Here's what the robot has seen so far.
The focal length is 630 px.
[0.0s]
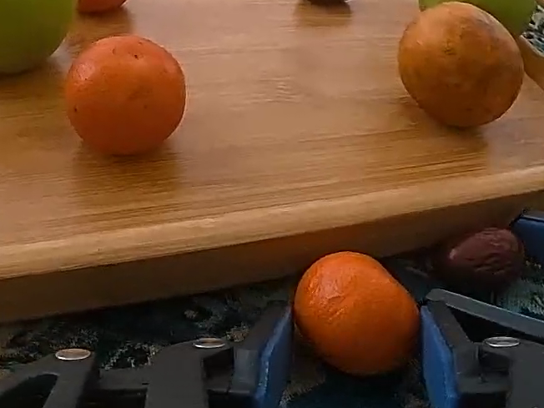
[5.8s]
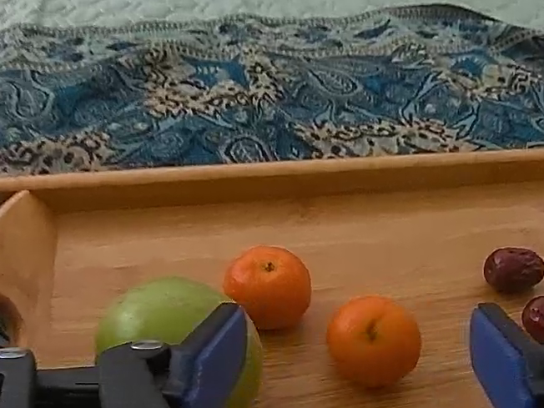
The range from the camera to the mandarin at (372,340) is 21.1 cm.
